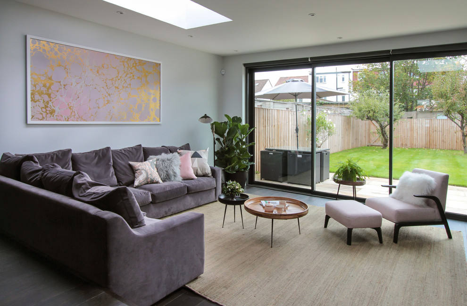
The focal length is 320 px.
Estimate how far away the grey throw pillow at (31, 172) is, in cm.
302.3
